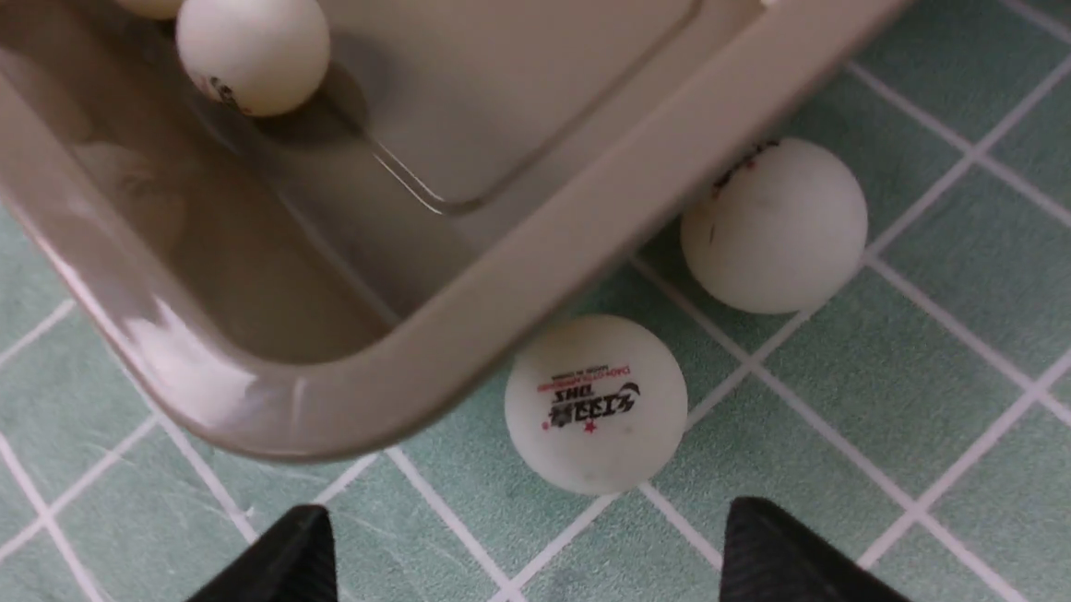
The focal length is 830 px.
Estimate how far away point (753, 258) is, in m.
0.154
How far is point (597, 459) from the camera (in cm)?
13.7
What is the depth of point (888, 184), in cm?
18.1
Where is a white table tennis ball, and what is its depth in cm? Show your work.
Position in the image: (773, 236)
Edges: (711, 294), (849, 171)
Apparent size = sqrt((849 - 711)^2 + (294 - 171)^2) = 185 px
Actual size: about 3.3 cm
Depth = focal length * actual size / apparent size = 830 * 3.3 / 185 = 14.8 cm
